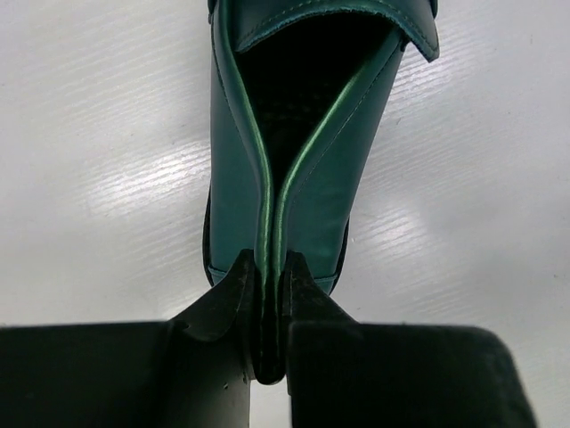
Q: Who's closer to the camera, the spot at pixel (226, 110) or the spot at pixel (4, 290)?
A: spot at pixel (226, 110)
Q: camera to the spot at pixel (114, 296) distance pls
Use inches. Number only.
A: 8.2
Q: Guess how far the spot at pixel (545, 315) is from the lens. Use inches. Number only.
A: 8.8
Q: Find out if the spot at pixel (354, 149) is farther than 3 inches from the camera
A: yes
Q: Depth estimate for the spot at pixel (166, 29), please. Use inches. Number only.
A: 7.3
